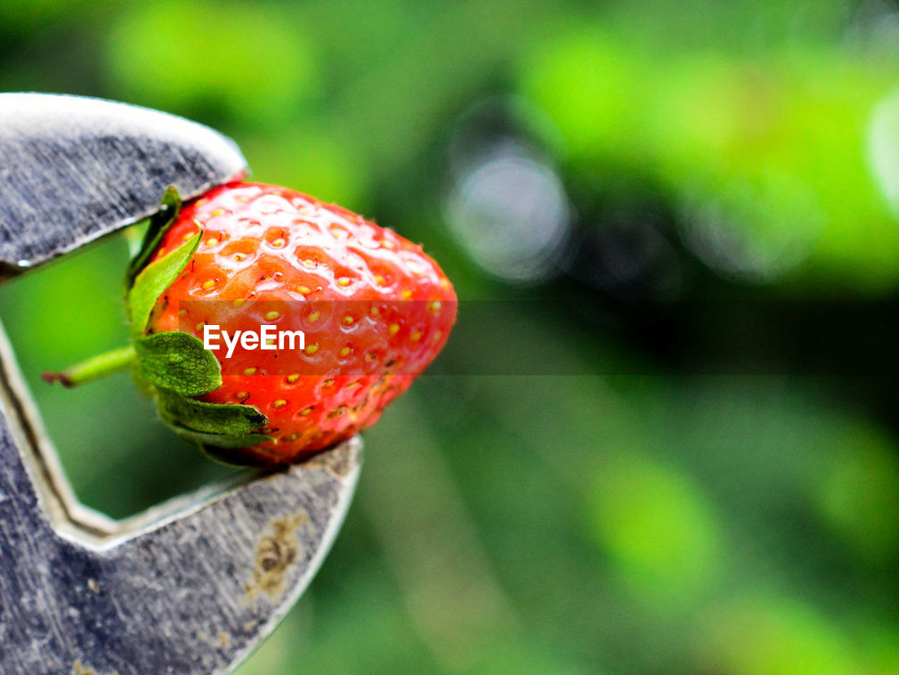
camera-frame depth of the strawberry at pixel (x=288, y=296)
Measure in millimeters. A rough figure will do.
About 77mm.

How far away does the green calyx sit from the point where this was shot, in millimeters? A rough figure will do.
About 75mm.

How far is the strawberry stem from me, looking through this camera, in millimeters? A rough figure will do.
About 83mm.

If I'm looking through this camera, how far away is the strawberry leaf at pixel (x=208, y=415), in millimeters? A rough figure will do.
About 76mm.

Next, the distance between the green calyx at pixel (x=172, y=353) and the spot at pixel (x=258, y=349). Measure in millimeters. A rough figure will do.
About 7mm.

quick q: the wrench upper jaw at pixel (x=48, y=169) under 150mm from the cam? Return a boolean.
True

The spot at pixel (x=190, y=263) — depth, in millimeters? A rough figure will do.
About 78mm.

